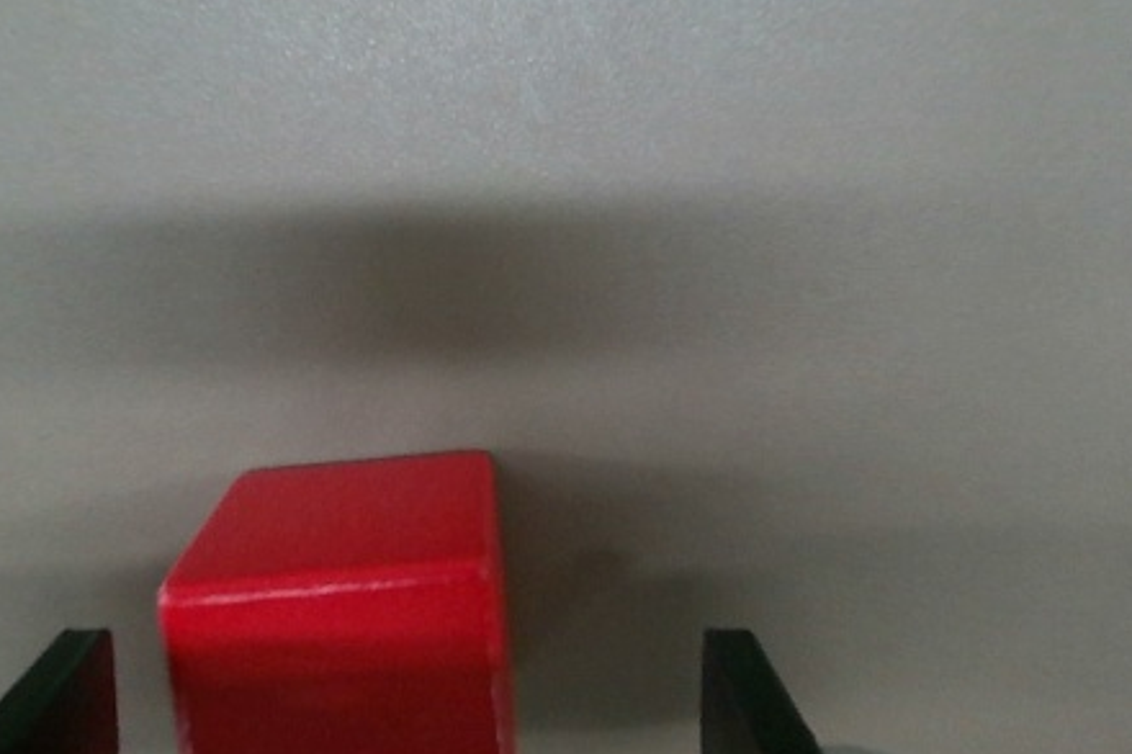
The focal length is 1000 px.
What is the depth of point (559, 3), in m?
0.172
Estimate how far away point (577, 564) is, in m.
0.190
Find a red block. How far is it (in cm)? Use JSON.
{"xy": [330, 613], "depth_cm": 14.4}
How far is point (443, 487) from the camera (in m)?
0.171
